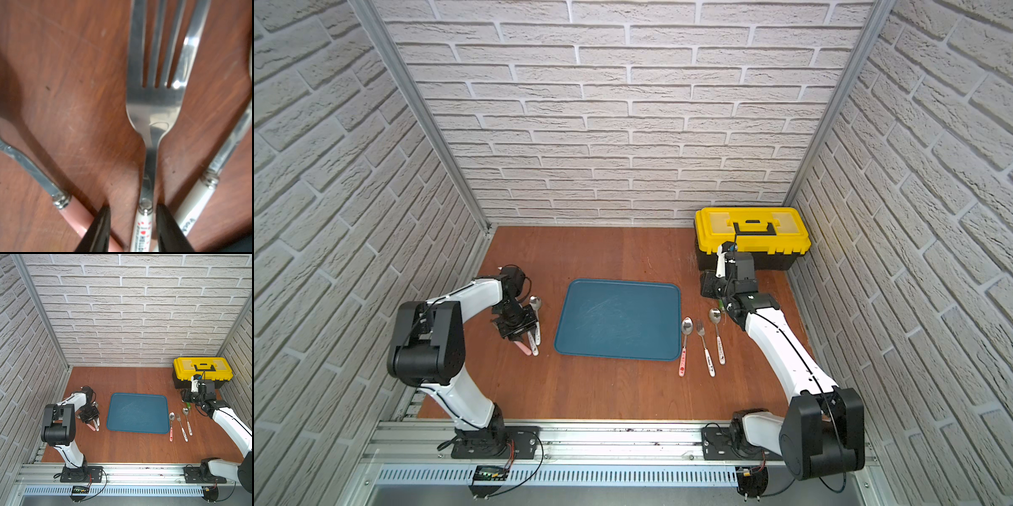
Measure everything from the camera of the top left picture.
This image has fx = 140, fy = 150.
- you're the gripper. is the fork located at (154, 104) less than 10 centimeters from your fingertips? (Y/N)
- Y.
